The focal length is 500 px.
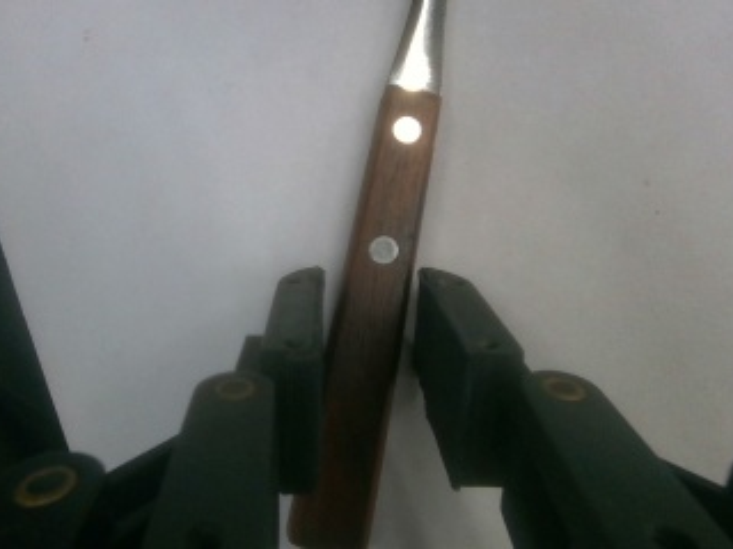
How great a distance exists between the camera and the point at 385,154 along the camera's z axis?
92mm

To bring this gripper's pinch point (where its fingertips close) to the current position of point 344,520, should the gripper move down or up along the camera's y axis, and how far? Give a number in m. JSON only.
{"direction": "down", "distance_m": 0.033}

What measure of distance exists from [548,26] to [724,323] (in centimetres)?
8.0

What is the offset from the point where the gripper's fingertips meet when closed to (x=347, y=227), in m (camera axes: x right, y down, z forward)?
(-0.004, -0.017, 0.002)

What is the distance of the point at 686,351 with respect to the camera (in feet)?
0.382

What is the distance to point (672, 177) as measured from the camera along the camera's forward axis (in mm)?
121

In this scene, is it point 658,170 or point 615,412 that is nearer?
point 615,412

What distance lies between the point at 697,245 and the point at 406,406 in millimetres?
77

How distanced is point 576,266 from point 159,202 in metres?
0.097

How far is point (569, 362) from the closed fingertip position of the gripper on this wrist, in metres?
0.047

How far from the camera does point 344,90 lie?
4.66 inches

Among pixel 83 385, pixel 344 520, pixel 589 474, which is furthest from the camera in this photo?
pixel 83 385

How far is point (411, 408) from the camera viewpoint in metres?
0.107

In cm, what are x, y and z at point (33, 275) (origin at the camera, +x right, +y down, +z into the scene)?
(-7.6, 0.0, 10.8)

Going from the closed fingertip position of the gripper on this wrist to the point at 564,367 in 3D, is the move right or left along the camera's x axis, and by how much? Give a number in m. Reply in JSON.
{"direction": "right", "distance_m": 0.044}

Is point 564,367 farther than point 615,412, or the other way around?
point 564,367

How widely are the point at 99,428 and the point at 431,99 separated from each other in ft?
0.330

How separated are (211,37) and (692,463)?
14.6 centimetres

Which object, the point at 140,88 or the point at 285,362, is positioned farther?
the point at 140,88

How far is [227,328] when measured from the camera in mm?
109

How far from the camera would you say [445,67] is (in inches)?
4.76

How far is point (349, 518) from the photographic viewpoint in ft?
0.262

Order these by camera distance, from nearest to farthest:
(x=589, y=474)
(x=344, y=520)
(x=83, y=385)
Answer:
(x=589, y=474) → (x=344, y=520) → (x=83, y=385)

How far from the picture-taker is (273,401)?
6.3cm

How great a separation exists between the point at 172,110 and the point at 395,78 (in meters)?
0.053

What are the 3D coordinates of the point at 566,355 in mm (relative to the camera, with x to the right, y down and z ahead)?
(44, 18, 114)

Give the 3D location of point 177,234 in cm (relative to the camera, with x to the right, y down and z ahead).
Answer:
(-4.3, -0.9, 11.1)
